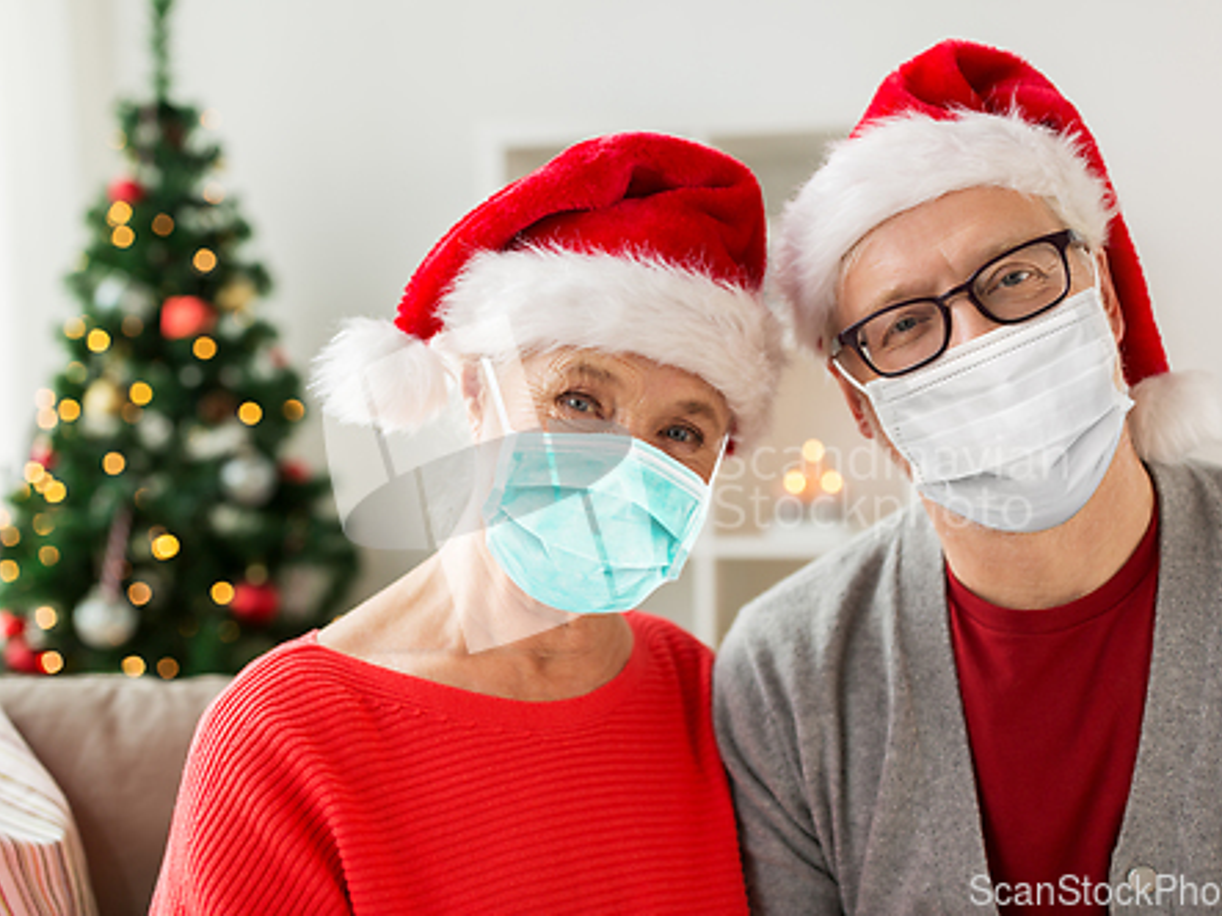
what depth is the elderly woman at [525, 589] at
about 27.3 inches
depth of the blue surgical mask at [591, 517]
about 26.6 inches
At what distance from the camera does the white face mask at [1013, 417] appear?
about 28.2 inches
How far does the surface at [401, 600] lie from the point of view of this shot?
about 29.1 inches
